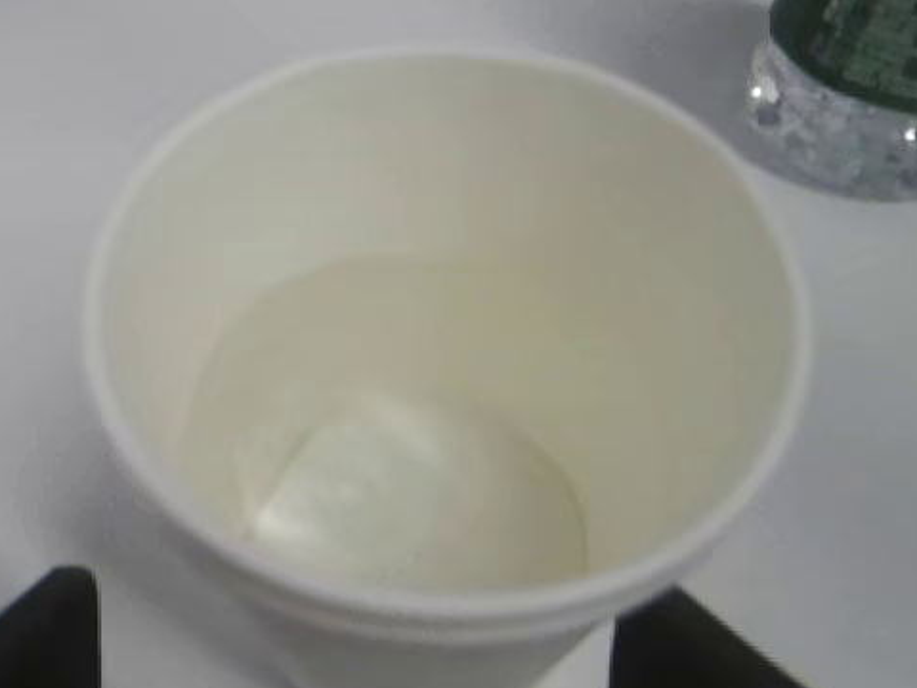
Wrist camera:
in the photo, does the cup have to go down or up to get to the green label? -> up
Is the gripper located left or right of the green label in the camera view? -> left
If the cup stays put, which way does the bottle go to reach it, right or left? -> left
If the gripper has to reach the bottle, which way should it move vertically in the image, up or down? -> up
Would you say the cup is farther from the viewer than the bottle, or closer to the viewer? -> closer
